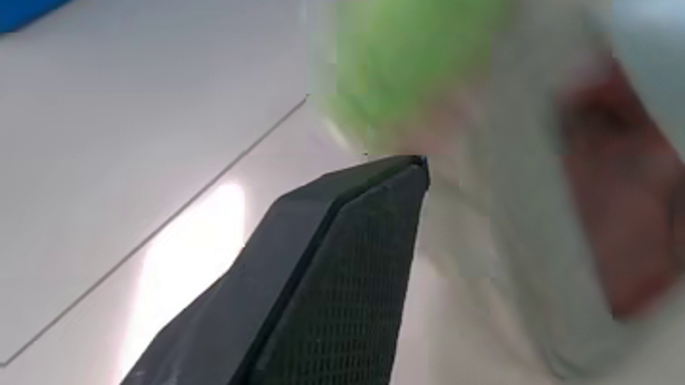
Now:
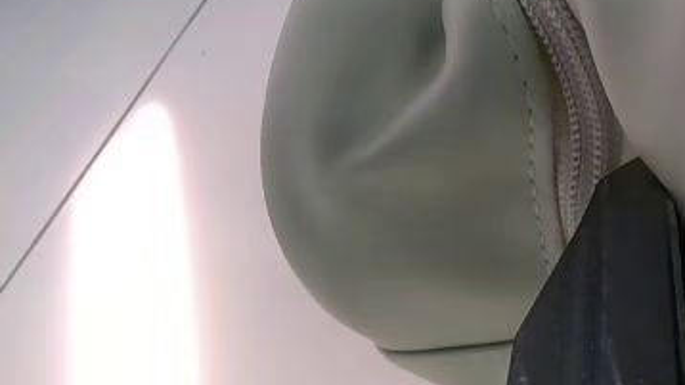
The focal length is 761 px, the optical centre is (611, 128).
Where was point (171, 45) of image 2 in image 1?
[250, 142]
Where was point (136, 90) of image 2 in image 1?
[210, 174]
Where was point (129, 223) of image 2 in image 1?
[178, 287]
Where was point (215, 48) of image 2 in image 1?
[288, 154]
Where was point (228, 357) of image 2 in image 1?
out of view
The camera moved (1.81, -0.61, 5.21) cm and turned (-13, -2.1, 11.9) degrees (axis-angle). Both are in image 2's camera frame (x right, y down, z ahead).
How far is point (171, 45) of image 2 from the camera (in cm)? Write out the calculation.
Same point in image 1: (250, 142)
Lens distortion: small
Without the rotation = (250, 142) rotated by (13, 2.1, -11.9) degrees = (273, 41)
Shift in x = 273 - 171 = 102 px
Pixels from centre = 273 - 611 = -338 px
Depth = (focal length * move right - pixels from centre * move ahead) / shift = (761 * 1.81 - (-338) * 5.21) / 102 = (1377.41 - (-1760.98)) / 102 = 3138.39 / 102 = 30.8 cm
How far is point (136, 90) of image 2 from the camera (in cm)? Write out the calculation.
Same point in image 1: (210, 174)
Lens distortion: too large to triangulate
Depth by eye ≈ 29.6 cm
